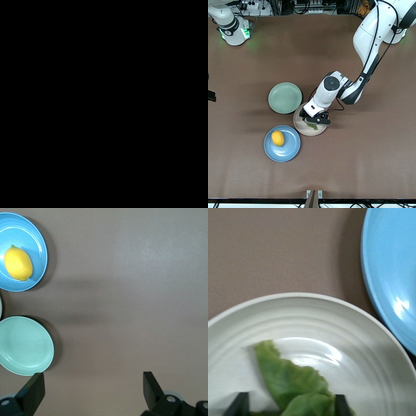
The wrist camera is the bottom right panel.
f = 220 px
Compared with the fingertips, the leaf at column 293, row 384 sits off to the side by two millimetres right.
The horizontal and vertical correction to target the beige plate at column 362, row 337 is fifty-two millimetres right and fifty-four millimetres up.
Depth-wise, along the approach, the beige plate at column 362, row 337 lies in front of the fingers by seven millimetres.
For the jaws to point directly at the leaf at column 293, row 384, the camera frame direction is up.
